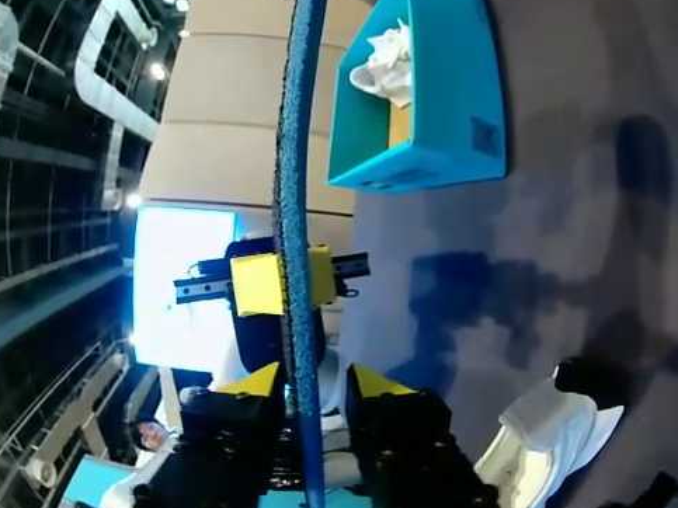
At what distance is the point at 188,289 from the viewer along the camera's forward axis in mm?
178

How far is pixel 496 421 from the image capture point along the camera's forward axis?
28.2 cm

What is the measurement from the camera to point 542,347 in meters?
0.245

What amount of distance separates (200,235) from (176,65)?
1410mm

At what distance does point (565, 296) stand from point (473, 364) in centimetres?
16.4

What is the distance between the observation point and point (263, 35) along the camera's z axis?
5.917ft

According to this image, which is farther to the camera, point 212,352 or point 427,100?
point 212,352

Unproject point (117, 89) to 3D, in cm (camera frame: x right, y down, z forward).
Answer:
(-380.0, -293.8, 347.0)

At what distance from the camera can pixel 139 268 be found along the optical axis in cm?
151.7

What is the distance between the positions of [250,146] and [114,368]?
544.9cm

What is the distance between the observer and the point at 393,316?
0.593m

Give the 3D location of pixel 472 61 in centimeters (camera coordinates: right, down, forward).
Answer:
(17.3, -24.1, 28.7)

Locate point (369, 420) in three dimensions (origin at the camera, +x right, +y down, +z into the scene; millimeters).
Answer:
(10, 48, 75)

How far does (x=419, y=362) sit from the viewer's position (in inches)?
18.81

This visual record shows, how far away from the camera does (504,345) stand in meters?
0.299

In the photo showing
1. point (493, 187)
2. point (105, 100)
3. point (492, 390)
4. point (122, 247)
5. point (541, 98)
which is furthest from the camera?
point (122, 247)

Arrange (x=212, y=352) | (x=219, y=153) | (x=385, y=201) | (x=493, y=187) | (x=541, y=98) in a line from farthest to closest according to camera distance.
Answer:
(x=219, y=153) → (x=212, y=352) → (x=385, y=201) → (x=493, y=187) → (x=541, y=98)

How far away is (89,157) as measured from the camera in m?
3.417

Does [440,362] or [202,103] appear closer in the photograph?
[440,362]

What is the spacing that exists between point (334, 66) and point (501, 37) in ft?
6.897

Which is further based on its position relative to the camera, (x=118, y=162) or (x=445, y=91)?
(x=118, y=162)

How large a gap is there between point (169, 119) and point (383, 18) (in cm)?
198.8

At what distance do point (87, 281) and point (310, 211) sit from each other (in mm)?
4612
